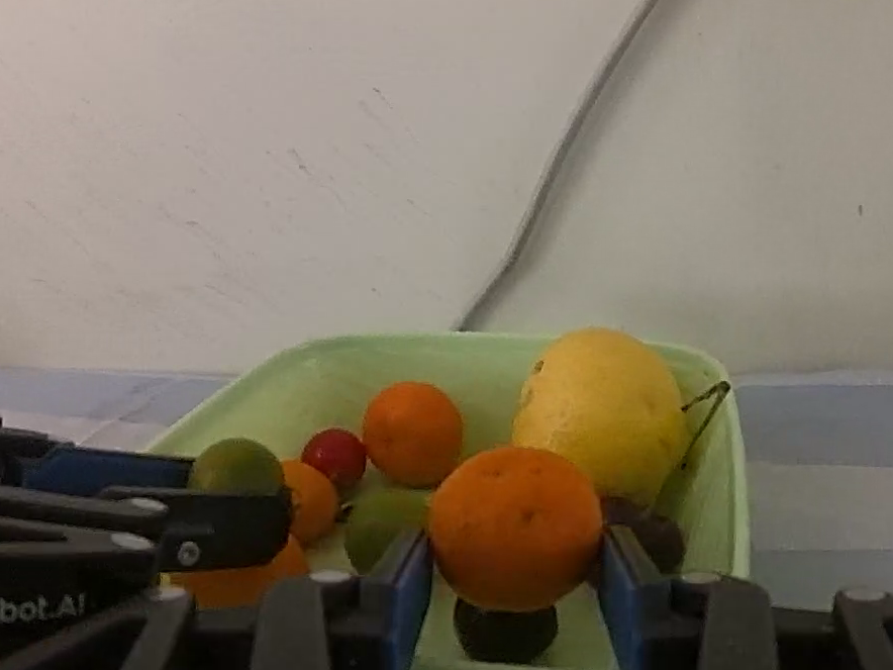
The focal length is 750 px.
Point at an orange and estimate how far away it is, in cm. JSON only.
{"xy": [515, 527], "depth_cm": 13.0}
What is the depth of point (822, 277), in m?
0.341
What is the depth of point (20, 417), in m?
0.358
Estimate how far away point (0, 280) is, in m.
0.413
